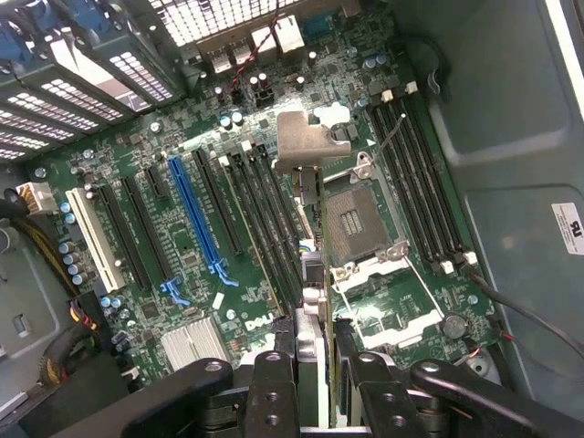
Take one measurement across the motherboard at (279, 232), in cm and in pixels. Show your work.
Real size ~ 30.4 cm
Opposite edges: (102, 305), (445, 164)
Size in the image = sqrt((445 - 102)**2 + (305 - 164)**2) = 371 px
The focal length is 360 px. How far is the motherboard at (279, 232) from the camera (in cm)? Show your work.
Distance = focal length * real size / size in the image = 360 * 30.4 / 371 = 29.5 cm
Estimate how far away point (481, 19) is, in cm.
20.1
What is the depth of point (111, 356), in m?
0.276
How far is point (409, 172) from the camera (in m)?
0.293
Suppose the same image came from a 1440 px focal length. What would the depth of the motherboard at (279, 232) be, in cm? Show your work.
Distance = focal length * real size / size in the image = 1440 * 30.4 / 371 = 118.0 cm
